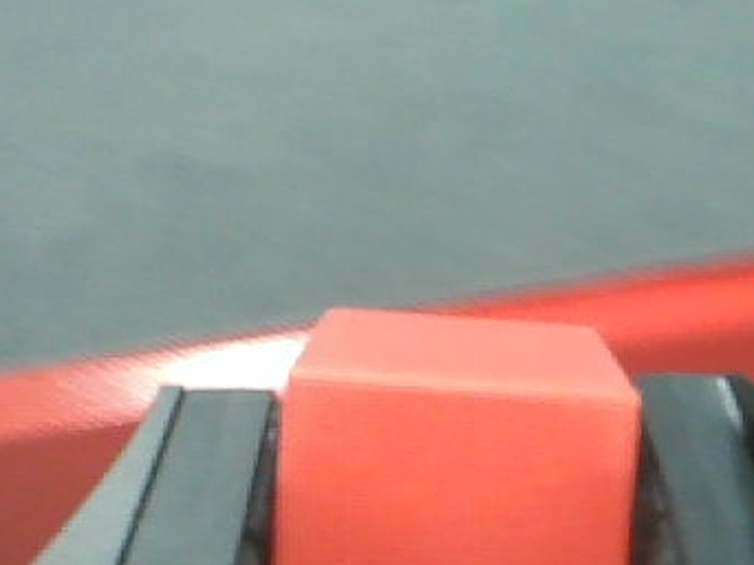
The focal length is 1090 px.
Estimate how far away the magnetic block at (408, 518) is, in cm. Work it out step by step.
Actual size ≈ 3.0 cm
Endpoints: (276, 512), (629, 530)
Size in pixels = √((629 − 276)² + (530 − 512)²) = 353 px
Distance = focal length × actual size ÷ size in pixels = 1090 × 3.0 ÷ 353 = 9.3 cm
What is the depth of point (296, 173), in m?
0.544
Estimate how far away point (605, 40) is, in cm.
63.9
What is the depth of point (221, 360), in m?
0.352
